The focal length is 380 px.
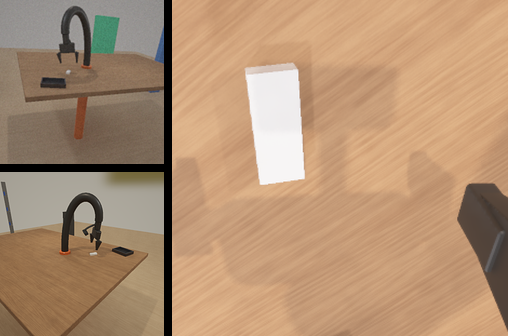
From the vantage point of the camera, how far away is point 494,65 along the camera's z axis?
0.209 meters

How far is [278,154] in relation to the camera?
0.601ft

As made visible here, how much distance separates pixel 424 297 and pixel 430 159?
11.5 cm

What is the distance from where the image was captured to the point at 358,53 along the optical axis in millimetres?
184

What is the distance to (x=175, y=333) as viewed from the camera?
0.779 feet

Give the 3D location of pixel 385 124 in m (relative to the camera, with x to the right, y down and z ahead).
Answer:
(0.024, -0.023, 0.207)

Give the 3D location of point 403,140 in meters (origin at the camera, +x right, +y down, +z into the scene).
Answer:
(0.035, -0.016, 0.215)

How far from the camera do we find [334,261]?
244 millimetres

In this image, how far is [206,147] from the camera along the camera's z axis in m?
0.184

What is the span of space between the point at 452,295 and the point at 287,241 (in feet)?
0.461

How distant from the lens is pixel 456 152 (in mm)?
229

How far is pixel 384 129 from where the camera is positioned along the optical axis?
209 mm

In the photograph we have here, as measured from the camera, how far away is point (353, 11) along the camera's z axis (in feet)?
0.572

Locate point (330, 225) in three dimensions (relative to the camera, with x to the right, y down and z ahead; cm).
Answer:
(-0.6, 3.5, 22.9)
